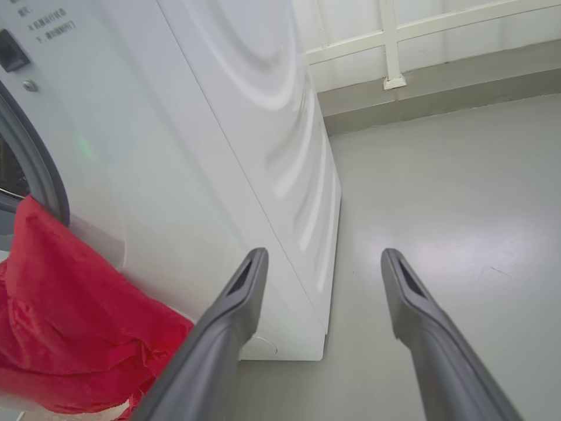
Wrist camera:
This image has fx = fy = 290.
The camera is separated from pixel 362,21 by 1.00 metres.
Comparing pixel 418,327 with pixel 133,214, the nearer to the camera is pixel 418,327.
The estimated depth of pixel 210,41 from the camera is 0.25 metres.
Of pixel 382,236 and pixel 266,182, the shallower in depth is pixel 266,182.
The camera sees pixel 28,155 at a depth of 0.27 metres.
The segment joining pixel 382,236 and pixel 133,214 has a length of 0.49 metres.
